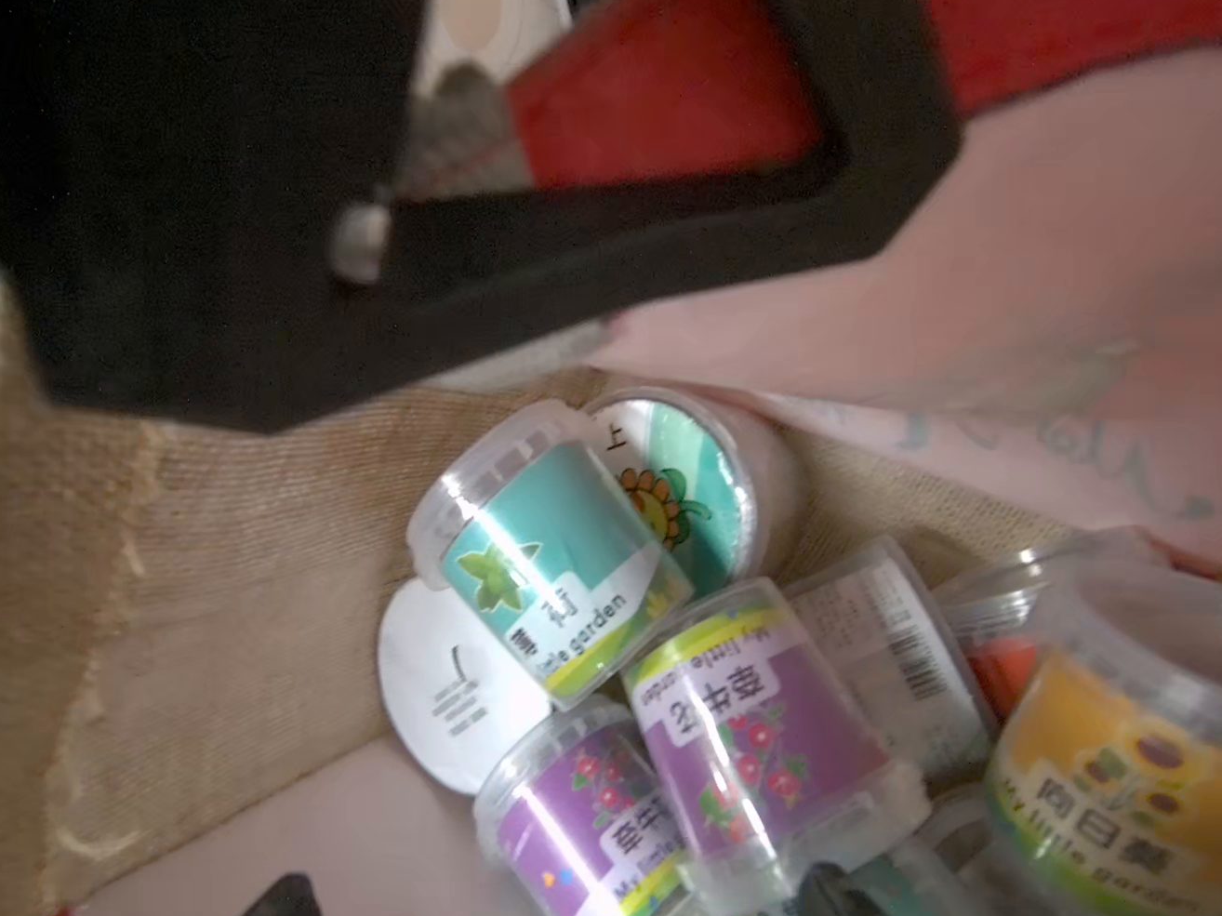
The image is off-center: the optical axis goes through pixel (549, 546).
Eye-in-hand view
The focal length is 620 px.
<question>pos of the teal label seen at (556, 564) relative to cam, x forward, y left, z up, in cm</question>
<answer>(16.4, 0.0, -0.5)</answer>
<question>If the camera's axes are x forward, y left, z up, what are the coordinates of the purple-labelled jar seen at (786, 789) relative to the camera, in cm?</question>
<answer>(14.9, -5.5, -5.5)</answer>
